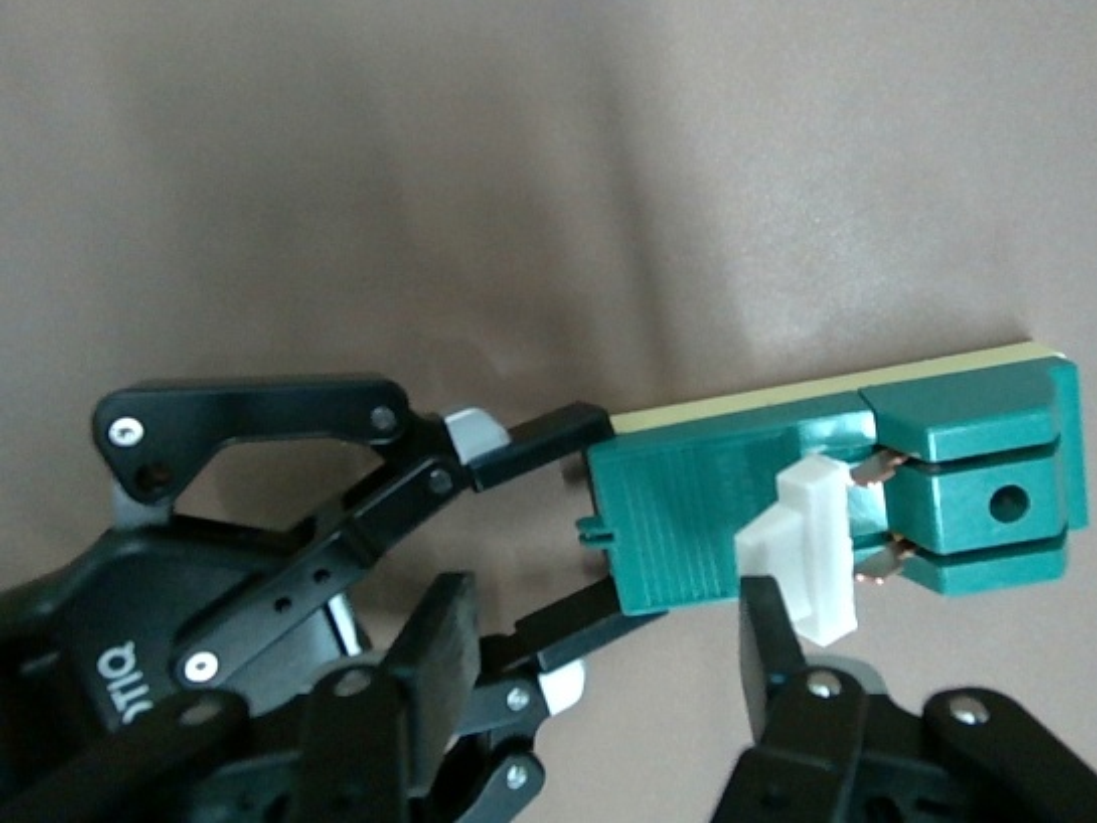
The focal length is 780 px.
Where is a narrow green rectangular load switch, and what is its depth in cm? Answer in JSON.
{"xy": [969, 439], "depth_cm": 16.5}
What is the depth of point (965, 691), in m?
0.108
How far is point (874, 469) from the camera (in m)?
0.178
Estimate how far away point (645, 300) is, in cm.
20.7
